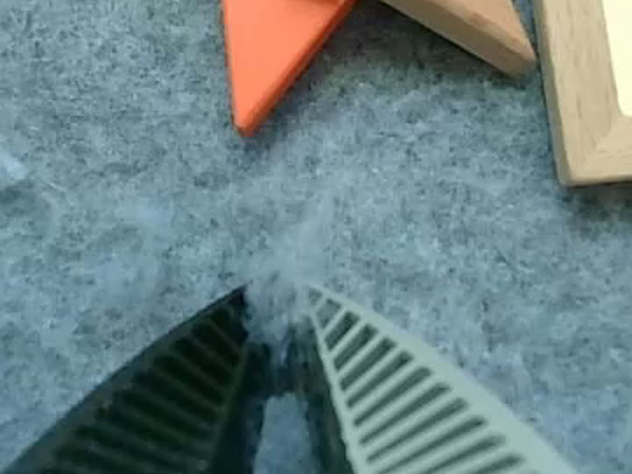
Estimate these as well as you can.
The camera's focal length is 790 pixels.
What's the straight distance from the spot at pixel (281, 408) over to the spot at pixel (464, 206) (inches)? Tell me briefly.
The spot at pixel (281, 408) and the spot at pixel (464, 206) are 1.8 in apart.
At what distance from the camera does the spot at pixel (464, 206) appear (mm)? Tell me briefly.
The z-distance from the camera to the spot at pixel (464, 206) is 132 mm.
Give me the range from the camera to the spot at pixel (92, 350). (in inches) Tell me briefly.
The spot at pixel (92, 350) sits 5.5 in from the camera.
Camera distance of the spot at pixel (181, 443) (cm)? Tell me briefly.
The spot at pixel (181, 443) has a depth from the camera of 9.7 cm.
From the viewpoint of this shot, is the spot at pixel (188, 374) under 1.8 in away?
No
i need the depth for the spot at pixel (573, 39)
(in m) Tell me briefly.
The spot at pixel (573, 39) has a depth from the camera of 0.123 m.
